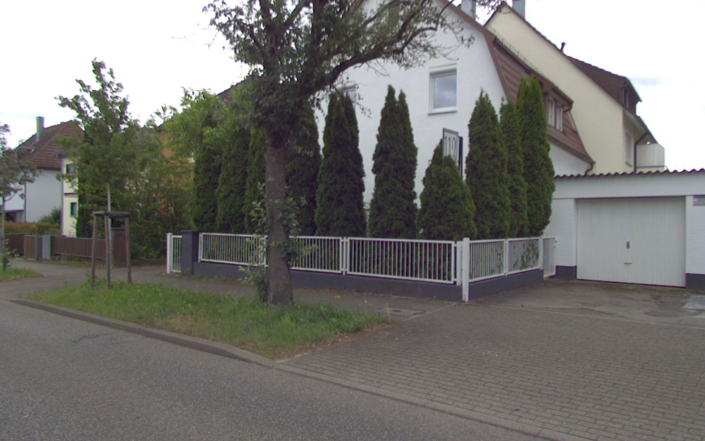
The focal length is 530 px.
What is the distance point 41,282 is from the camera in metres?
15.0

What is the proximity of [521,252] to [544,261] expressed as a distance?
1593 mm

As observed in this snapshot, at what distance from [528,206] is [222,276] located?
773 cm

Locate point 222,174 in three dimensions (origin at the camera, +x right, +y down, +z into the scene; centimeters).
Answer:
(-343, -117, 1384)

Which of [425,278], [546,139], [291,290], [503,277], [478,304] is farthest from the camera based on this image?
[546,139]

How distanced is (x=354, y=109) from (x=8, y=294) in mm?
9303

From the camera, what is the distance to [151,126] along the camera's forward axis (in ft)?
62.0

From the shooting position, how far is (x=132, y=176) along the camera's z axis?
12.0m

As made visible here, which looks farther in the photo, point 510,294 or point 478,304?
point 510,294

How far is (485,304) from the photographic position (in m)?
9.09

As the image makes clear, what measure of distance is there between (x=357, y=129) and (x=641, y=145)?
792 inches

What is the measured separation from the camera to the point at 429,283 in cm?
980

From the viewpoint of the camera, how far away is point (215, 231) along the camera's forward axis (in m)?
14.4

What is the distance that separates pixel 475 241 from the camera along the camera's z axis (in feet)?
32.6

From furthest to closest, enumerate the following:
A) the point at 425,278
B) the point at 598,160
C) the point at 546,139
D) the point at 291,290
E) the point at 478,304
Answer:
the point at 598,160
the point at 546,139
the point at 425,278
the point at 478,304
the point at 291,290

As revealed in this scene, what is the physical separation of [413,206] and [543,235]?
14.2 ft

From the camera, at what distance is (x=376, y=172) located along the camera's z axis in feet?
35.6

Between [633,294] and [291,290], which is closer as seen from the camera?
[291,290]

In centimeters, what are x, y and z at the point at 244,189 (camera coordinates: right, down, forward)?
(-283, -80, 1369)

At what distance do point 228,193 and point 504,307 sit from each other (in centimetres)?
779

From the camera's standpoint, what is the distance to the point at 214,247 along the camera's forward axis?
47.1ft

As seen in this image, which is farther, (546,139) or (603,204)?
(603,204)

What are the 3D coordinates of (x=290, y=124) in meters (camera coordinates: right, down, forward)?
(-0.96, -1.44, 8.15)
